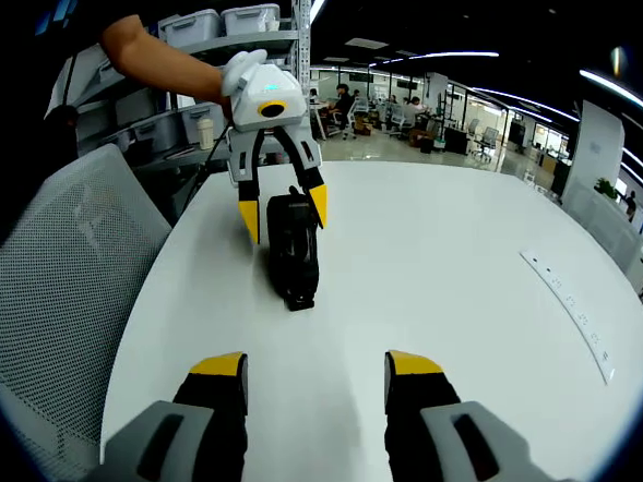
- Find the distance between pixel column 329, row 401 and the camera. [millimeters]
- Approximately 142 mm
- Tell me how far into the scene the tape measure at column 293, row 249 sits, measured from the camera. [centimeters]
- Approximately 20.3 cm
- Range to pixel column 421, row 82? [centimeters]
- Approximately 470.1 cm
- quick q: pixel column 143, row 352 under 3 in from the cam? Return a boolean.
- False
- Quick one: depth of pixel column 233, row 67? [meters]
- Approximately 0.162 m
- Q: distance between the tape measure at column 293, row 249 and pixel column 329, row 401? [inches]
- Approximately 5.2 in
